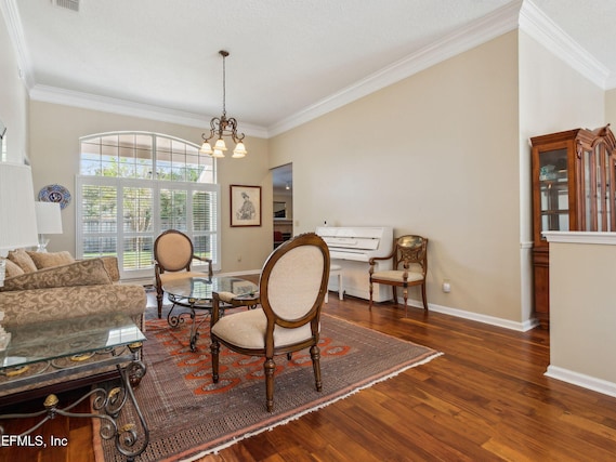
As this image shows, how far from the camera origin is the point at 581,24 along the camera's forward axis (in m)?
3.66

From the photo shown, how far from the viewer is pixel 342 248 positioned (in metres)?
4.81

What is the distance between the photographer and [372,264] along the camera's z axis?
4191 millimetres

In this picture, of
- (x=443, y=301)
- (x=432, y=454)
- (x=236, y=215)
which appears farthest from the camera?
(x=236, y=215)

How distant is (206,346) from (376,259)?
236 cm

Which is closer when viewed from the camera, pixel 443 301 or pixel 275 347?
pixel 275 347

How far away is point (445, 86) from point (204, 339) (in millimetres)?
3849

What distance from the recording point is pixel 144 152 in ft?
19.0

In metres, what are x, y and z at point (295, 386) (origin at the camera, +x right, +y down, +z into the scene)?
(-0.09, 1.02, 2.16)

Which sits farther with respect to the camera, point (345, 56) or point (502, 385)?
point (345, 56)

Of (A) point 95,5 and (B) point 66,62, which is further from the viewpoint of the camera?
(B) point 66,62

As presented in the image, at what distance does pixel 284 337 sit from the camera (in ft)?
6.41

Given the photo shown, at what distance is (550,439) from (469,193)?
8.55 ft

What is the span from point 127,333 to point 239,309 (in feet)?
8.75

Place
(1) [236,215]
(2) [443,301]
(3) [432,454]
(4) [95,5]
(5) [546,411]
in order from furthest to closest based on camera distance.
1. (1) [236,215]
2. (2) [443,301]
3. (4) [95,5]
4. (5) [546,411]
5. (3) [432,454]

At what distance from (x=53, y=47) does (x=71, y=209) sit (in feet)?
7.85

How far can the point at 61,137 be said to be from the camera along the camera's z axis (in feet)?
16.4

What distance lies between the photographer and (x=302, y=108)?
19.6 feet

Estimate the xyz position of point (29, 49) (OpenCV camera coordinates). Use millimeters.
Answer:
(-3254, -2125, 3719)

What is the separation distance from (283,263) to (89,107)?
17.3 feet

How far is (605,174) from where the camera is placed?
4077 mm

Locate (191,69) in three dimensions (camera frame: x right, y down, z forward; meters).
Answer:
(-1.56, -2.14, 4.32)

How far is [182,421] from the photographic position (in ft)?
5.78
